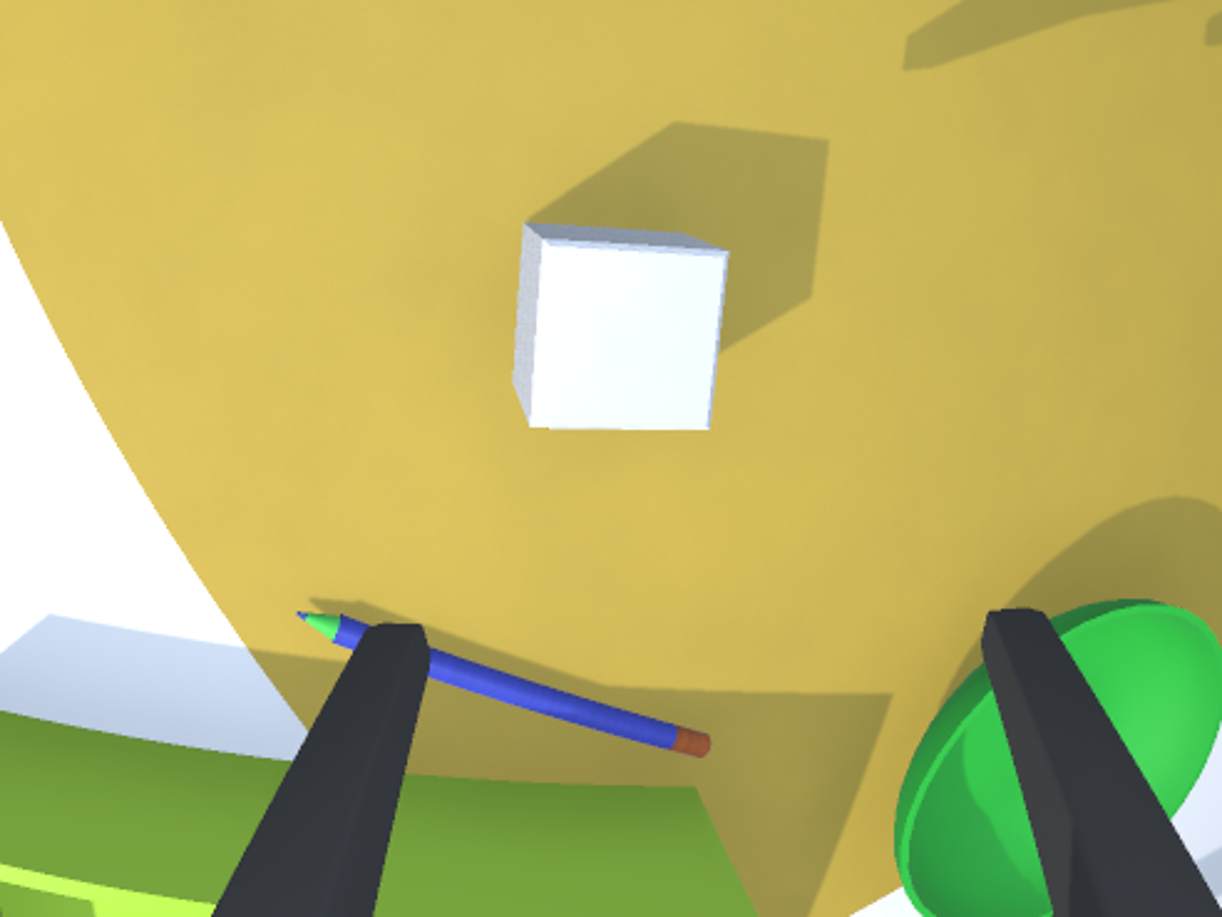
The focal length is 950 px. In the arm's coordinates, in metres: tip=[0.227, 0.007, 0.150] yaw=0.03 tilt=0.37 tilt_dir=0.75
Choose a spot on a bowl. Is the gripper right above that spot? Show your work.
Bowl: at (977, 781)
Where the gripper would land: (571, 411)
Gap right in the image ≈ 0.144 m
Gap up in the image ≈ -0.173 m
Image right, in the arm's axes = (cos(yaw), sin(yaw)) = (cos(0.03), sin(0.03)) = (1.000, 0.030)
Image up, in the arm's axes = (-sin(yaw), cos(yaw)) = (-0.030, 1.000)
Move = gap right · image right + gap up · image up = 0.144 · (1.000, 0.030) + (-0.173) · (-0.030, 1.000) = (0.149, -0.169) m
New position = tip + move = (0.227, 0.007) + (0.149, -0.169) = (0.376, -0.162) m
Distance to move = √(0.149² + (-0.169)²) = 0.225 m
Lined up (within 0.02 m)? 0.225 ≥ 0.02, so no
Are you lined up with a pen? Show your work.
Pen: at (532, 694)
Where the gripper would land: (571, 411)
Gap right in the image ≈ -0.013 m
Gap up in the image ≈ -0.093 m
Image right, in the arm's axes = (cos(yaw), sin(yaw)) = (cos(0.03), sin(0.03)) = (1.000, 0.030)
Image up, in the arm's axes = (-sin(yaw), cos(yaw)) = (-0.030, 1.000)
Move = gap right · image right + gap up · image up = -0.013 · (1.000, 0.030) + (-0.093) · (-0.030, 1.000) = (-0.010, -0.093) m
New position = tip + move = (0.227, 0.007) + (-0.010, -0.093) = (0.217, -0.086) m
Distance to move = √((-0.010)² + (-0.093)²) = 0.094 m
Lined up (within 0.02 m)? 0.094 ≥ 0.02, so no
